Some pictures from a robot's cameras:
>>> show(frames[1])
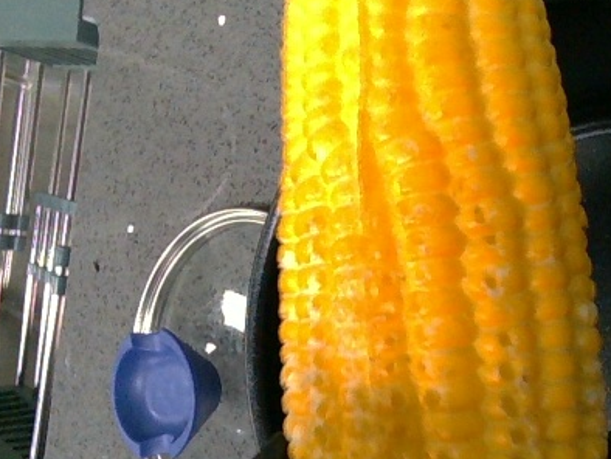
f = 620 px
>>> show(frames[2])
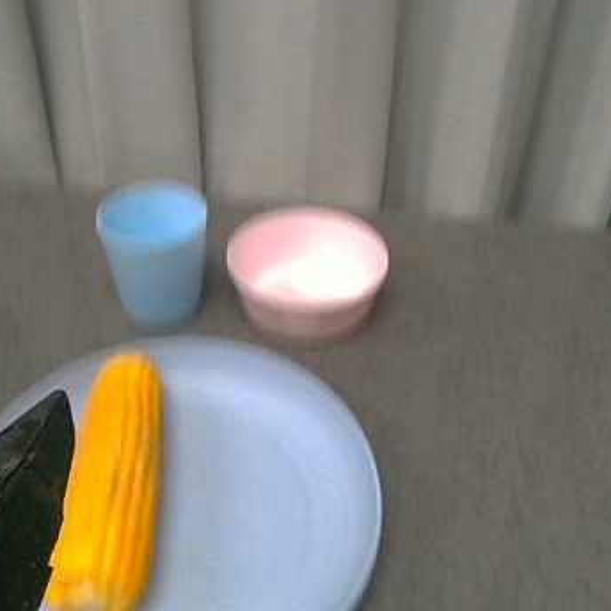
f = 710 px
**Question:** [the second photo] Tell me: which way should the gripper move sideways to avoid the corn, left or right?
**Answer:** right

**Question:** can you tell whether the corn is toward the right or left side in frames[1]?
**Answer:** right

